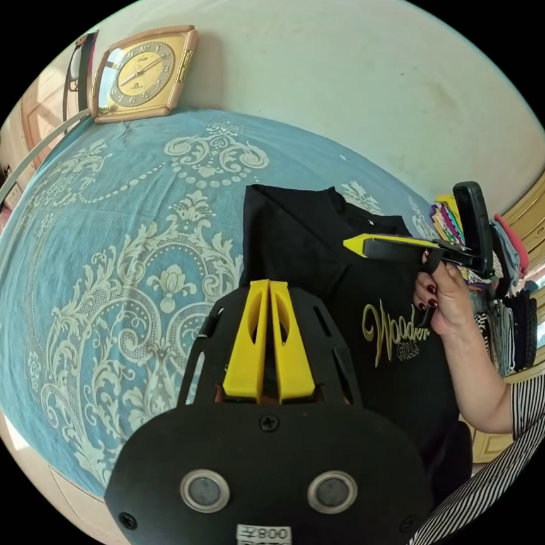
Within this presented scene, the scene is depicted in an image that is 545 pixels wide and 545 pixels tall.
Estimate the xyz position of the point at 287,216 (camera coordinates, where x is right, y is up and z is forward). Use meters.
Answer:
(0.030, 0.110, 0.335)

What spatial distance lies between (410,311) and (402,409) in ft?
0.748

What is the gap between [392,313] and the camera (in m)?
0.321

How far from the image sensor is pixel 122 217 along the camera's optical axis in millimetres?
242

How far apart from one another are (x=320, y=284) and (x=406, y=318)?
0.245m

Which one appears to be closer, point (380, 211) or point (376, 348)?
point (376, 348)

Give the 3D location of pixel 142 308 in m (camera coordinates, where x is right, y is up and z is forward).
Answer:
(-0.176, -0.045, 0.198)

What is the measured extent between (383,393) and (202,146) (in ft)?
2.305

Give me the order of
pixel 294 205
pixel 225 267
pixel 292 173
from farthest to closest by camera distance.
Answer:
pixel 292 173
pixel 294 205
pixel 225 267

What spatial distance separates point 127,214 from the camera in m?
0.247

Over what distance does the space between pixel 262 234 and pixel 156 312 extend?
0.664 feet

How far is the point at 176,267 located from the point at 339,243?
0.307 metres

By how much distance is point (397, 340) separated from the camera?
0.962 feet

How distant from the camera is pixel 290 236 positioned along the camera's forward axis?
316 millimetres

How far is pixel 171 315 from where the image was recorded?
207 millimetres

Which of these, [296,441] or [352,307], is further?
[352,307]

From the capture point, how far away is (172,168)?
1.066 feet

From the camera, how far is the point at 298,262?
0.981 feet

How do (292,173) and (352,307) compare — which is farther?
(292,173)

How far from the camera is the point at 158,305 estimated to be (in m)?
0.207

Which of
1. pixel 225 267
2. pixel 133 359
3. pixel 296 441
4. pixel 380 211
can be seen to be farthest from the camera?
pixel 380 211

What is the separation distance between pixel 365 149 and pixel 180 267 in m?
0.933

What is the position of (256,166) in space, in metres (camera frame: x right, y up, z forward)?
(-0.039, 0.265, 0.398)
